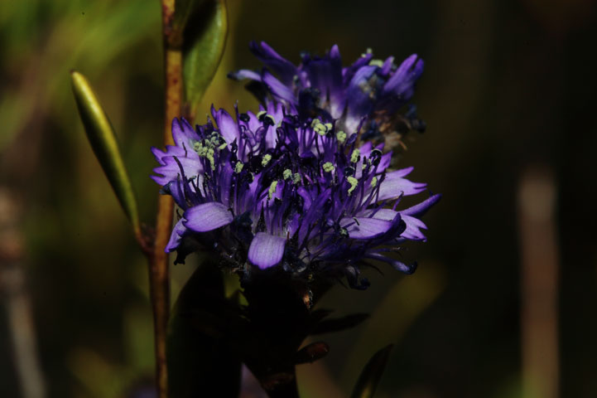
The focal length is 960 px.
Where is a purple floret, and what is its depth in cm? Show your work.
Location: (286, 194)
Edges: (160, 164), (423, 224)
Apparent span = sqrt((423 - 160)**2 + (224 - 164)**2) = 270 px
Physical span ~ 2.4 cm
Depth = focal length * physical span / apparent span = 960 * 2.4 / 270 = 8.5 cm
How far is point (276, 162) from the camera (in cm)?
8.7
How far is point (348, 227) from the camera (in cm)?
8.4
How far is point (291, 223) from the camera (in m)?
0.084
